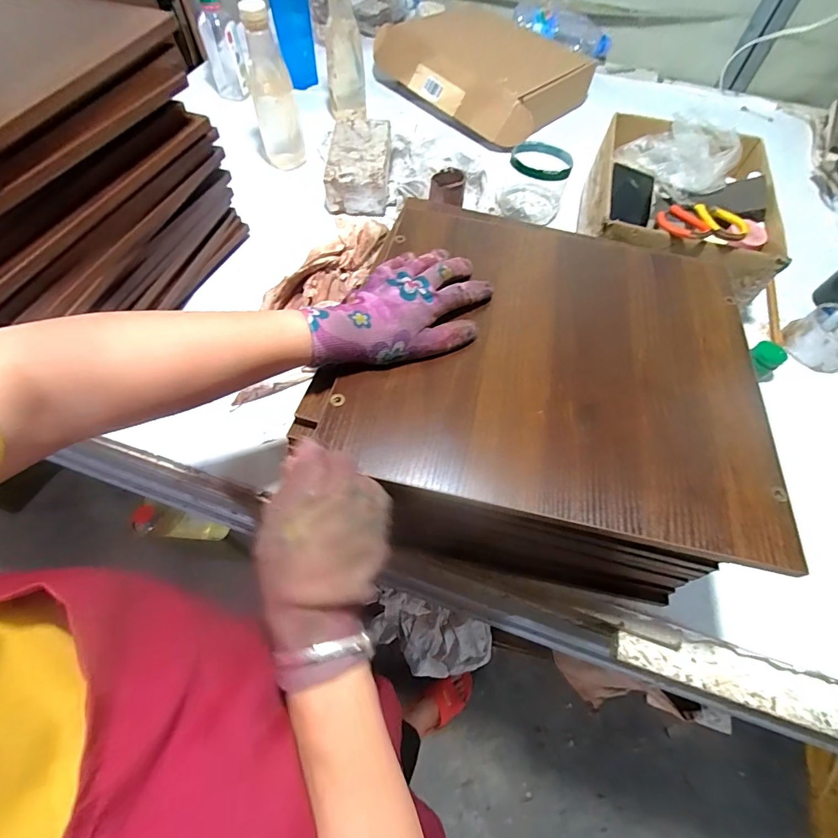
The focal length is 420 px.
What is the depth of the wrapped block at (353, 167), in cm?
76.1
